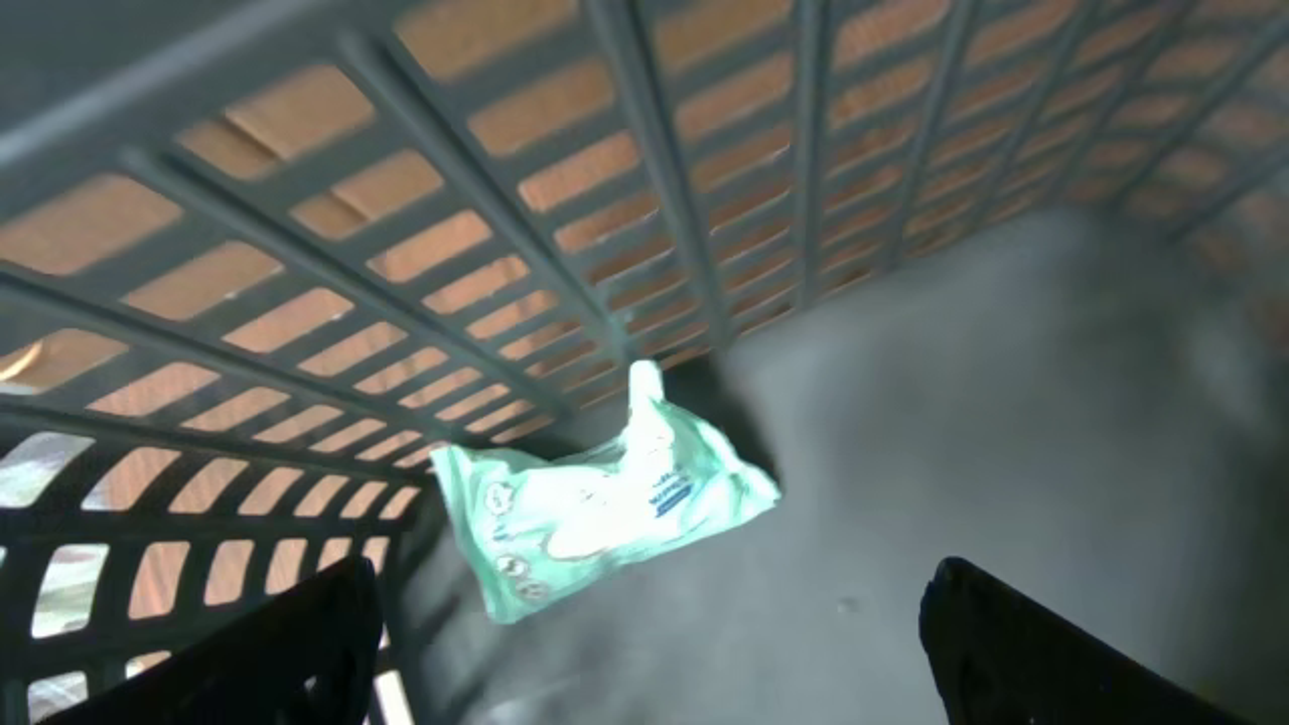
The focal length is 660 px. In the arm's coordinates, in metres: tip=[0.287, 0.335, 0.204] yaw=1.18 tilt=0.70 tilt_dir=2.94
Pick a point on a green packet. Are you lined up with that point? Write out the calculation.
Green packet: pixel (601, 500)
Going straight down, the gripper lands at: (714, 543)
Gap right in the image ≈ -0.040 m
Gap up in the image ≈ 0.017 m
Image right, in the arm's axes = (cos(yaw), sin(yaw)) = (cos(1.18), sin(1.18)) = (0.381, 0.925)
Image up, in the arm's axes = (-sin(yaw), cos(yaw)) = (-0.925, 0.381)
Move = gap right × image right + gap up × image up = -0.040 × (0.381, 0.925) + 0.017 × (-0.925, 0.381) = (-0.031, -0.031) m
Target = tip + move = (0.287, 0.335) + (-0.031, -0.031) = (0.256, 0.304) m
Length of the move = √((-0.031)² + (-0.031)²) = 0.044 m
Lined up (within 0.02 m)? 0.044 ≥ 0.02, so no
